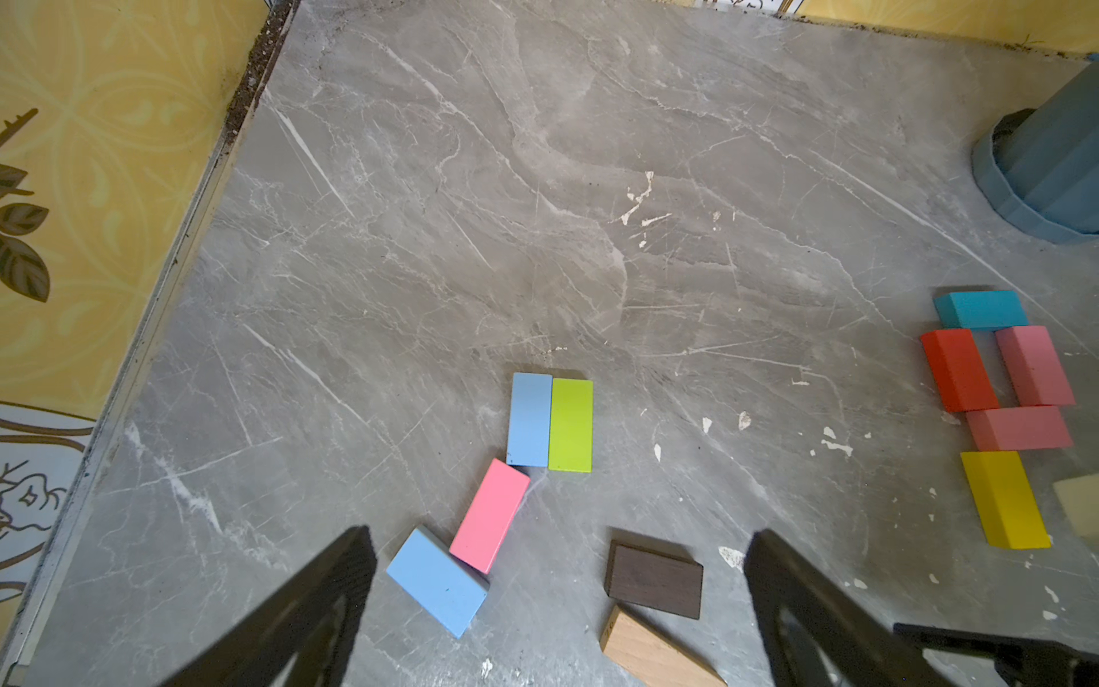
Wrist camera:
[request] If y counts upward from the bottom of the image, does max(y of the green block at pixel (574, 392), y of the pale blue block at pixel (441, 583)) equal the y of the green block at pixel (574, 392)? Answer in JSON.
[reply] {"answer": "yes"}
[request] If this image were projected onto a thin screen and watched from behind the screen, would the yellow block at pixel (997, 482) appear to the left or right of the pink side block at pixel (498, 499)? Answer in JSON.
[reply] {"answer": "left"}
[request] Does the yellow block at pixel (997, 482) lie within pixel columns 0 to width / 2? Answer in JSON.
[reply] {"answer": "no"}
